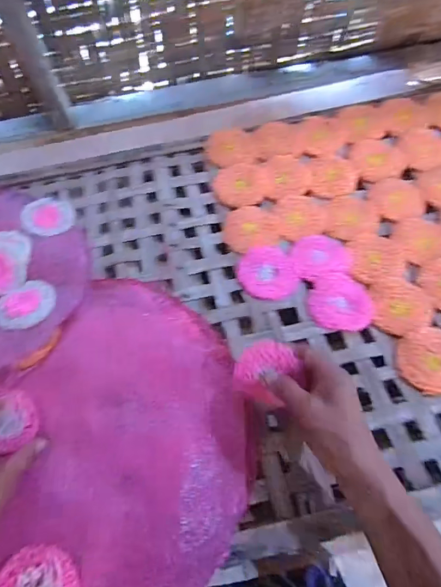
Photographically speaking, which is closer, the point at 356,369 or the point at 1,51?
the point at 356,369

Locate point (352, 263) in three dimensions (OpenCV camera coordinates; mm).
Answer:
(175, -39, 563)

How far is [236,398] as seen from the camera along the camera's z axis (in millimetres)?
452

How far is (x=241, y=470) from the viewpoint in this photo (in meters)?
0.43

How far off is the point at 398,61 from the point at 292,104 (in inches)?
13.13

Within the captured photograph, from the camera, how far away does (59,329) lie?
0.49 m

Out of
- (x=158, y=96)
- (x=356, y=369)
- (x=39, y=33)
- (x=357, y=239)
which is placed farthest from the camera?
(x=158, y=96)

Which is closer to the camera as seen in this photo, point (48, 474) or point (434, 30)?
point (48, 474)

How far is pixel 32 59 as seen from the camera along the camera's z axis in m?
0.78

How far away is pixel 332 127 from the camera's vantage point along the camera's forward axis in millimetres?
674

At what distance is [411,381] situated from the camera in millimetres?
493

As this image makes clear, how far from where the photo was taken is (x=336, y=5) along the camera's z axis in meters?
0.83

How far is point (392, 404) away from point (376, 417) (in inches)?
1.01

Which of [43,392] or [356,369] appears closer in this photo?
[43,392]

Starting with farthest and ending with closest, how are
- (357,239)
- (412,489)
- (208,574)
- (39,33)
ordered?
(39,33) → (357,239) → (412,489) → (208,574)

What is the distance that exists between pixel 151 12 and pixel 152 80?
0.13 meters

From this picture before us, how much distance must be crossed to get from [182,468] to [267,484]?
0.09 metres

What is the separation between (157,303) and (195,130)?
46.3cm

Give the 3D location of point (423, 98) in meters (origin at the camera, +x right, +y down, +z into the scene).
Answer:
(0.325, -0.315, 0.695)

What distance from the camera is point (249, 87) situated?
0.93 m

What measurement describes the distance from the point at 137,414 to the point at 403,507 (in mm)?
264

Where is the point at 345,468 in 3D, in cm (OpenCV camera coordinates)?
(10.6, 15.1, 35.7)

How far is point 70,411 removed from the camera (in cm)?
43.6
